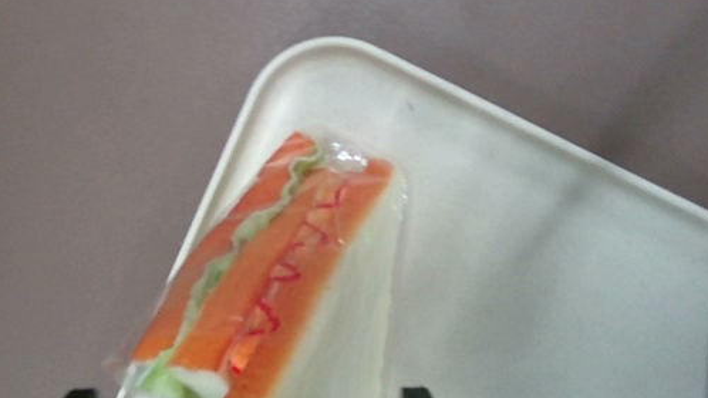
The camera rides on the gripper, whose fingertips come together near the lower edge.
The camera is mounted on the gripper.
The arm's lateral step to align the jaws with the tray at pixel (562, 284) is 4.6 in right.
The image puts the tray at a depth of 8.4 in.
